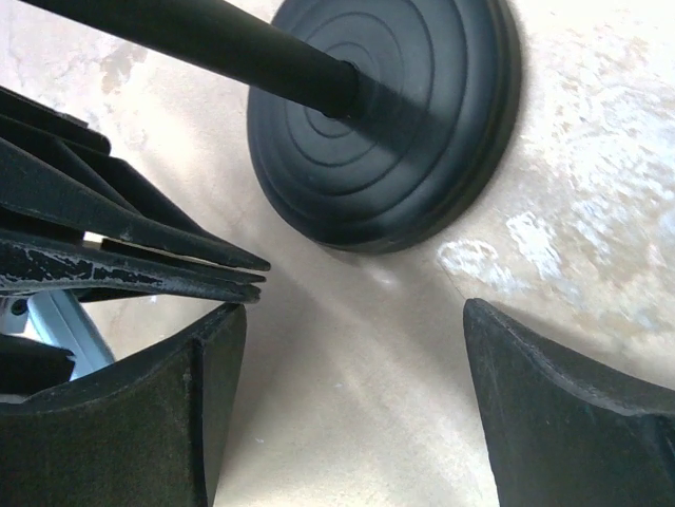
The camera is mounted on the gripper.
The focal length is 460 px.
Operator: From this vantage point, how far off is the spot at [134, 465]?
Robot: 0.077 m.
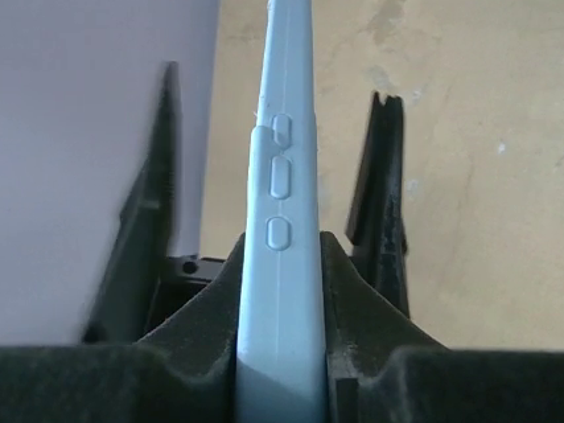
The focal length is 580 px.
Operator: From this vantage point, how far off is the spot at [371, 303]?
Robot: 0.096 m.
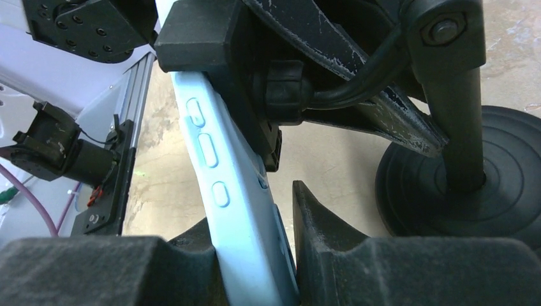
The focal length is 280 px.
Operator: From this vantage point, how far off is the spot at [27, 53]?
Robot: 0.573 m.
